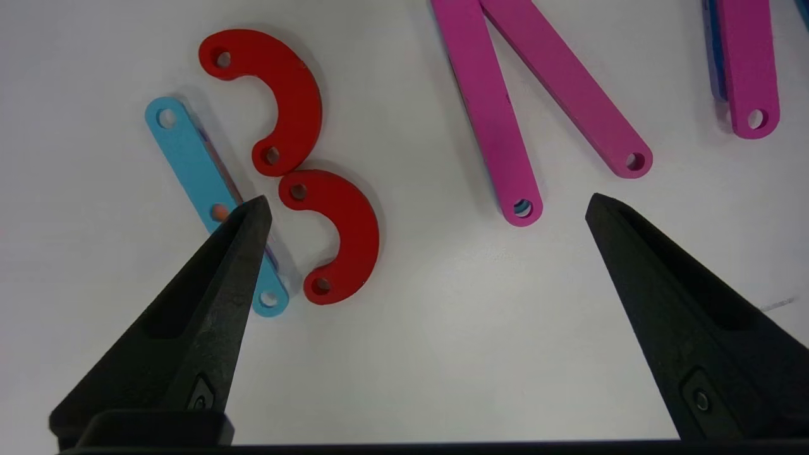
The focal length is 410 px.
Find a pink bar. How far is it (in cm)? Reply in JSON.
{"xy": [518, 19], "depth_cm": 18.7}
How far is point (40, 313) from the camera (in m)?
0.23
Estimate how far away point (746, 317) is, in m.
0.07
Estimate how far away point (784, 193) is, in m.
0.21
